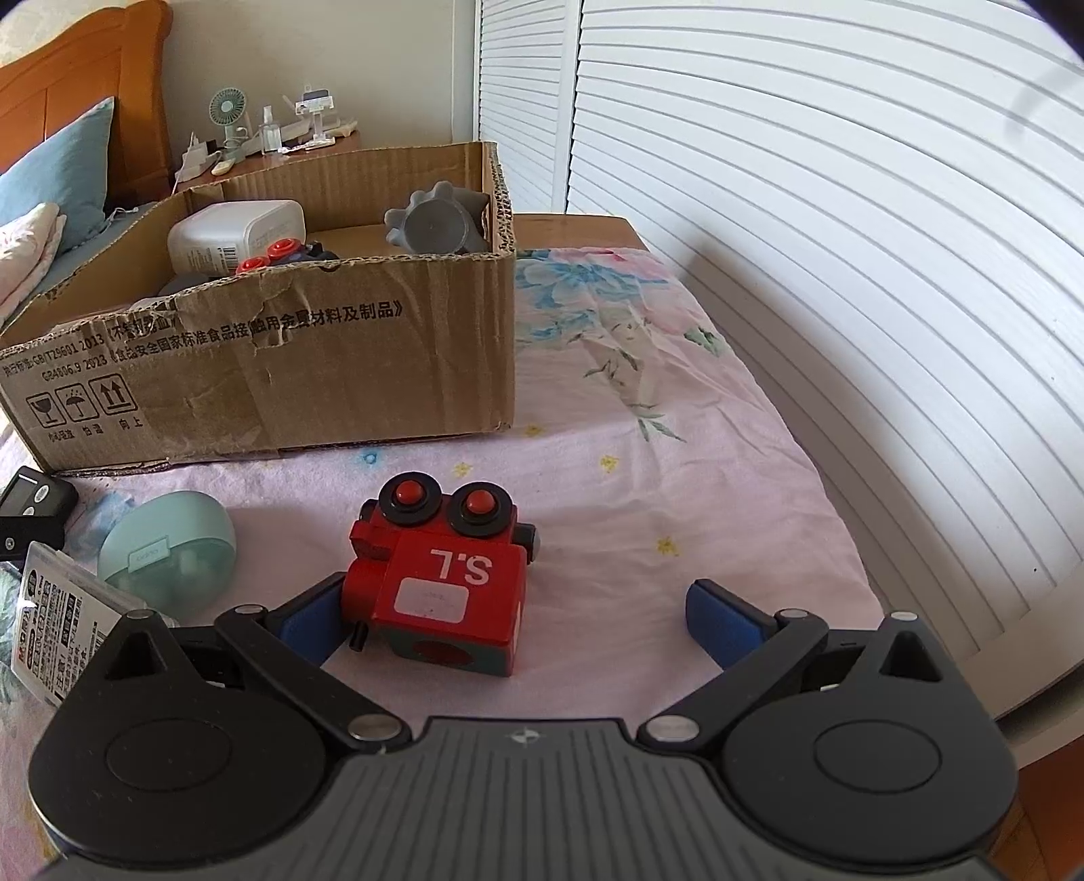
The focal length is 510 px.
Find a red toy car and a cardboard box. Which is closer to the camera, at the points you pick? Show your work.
Red toy car: at (438, 573), depth ≈ 12.7 cm
Cardboard box: at (378, 347), depth ≈ 16.0 cm
Compare the depths: 12.7 < 16.0
Closer to the camera: red toy car
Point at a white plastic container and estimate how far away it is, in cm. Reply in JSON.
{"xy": [209, 242], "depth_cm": 25.7}
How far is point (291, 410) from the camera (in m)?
0.173
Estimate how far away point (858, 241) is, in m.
0.263
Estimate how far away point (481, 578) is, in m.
0.127
